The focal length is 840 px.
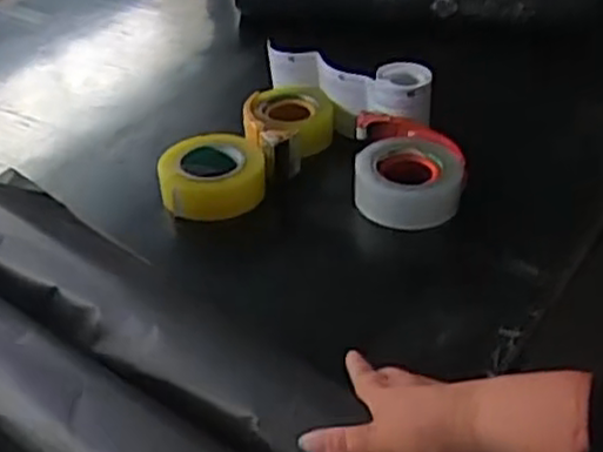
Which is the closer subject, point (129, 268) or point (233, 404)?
point (233, 404)

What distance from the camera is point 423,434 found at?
0.557 meters

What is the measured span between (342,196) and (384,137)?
0.084 m

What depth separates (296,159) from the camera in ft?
3.309

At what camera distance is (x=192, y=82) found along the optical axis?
1239mm

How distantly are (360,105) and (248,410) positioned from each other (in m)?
0.490

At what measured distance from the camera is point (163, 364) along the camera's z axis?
0.672m

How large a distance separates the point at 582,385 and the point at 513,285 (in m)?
0.323

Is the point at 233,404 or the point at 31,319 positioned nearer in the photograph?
the point at 233,404

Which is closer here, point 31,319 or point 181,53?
point 31,319

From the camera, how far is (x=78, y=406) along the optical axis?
63.2cm

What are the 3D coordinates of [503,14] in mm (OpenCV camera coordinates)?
(298, -314, 1259)

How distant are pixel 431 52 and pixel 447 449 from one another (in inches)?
32.59

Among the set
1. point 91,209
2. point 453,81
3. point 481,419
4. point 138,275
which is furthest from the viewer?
point 453,81

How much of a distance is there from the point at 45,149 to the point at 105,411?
0.593m

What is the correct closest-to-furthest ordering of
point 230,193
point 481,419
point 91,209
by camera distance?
point 481,419
point 230,193
point 91,209

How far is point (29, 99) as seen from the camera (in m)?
1.180

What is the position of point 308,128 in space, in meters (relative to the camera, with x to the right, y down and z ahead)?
(0.008, -0.120, 1.025)

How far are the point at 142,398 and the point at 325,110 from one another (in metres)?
0.522

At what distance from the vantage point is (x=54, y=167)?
3.618ft

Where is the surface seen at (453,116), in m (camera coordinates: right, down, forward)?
(0.236, -0.172, 1.332)

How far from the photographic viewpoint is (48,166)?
1.106 m

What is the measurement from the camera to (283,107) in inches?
41.50
